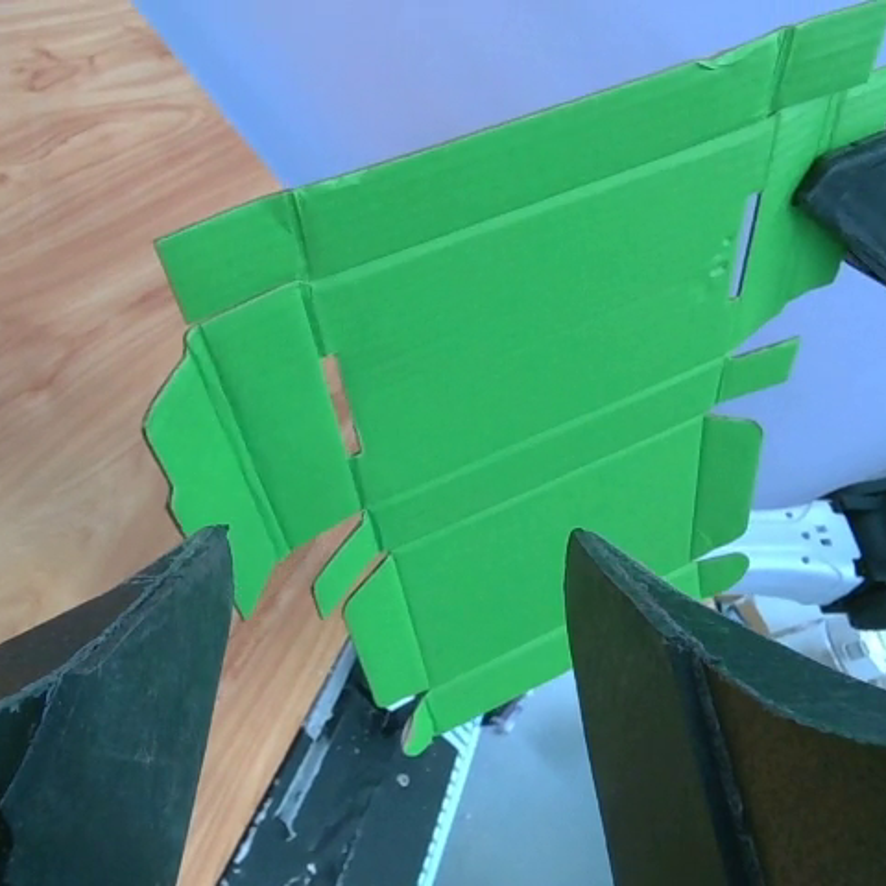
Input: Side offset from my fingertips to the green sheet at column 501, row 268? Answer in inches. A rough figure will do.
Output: Approximately 1 in right.
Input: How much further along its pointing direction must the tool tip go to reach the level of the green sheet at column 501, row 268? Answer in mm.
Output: Still 77 mm.
